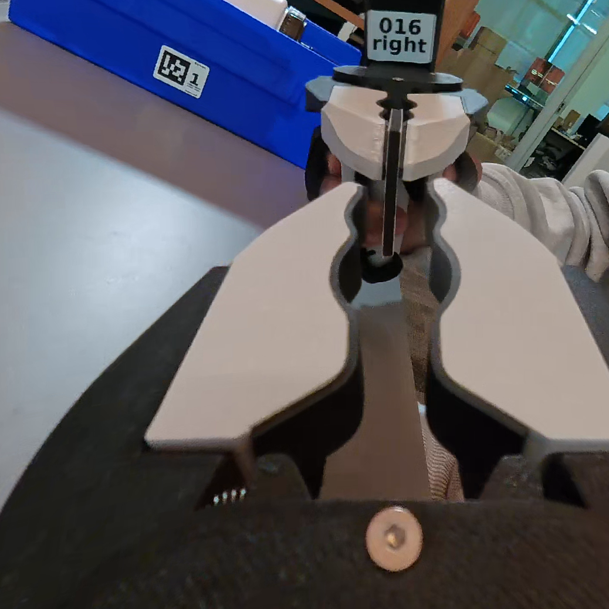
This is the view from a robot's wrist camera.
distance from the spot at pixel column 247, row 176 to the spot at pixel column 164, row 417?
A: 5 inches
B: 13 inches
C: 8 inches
B: 13 inches
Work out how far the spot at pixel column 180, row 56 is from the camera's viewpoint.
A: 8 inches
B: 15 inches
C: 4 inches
B: 15 inches
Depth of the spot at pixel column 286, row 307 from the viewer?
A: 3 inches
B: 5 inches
A: 3 inches
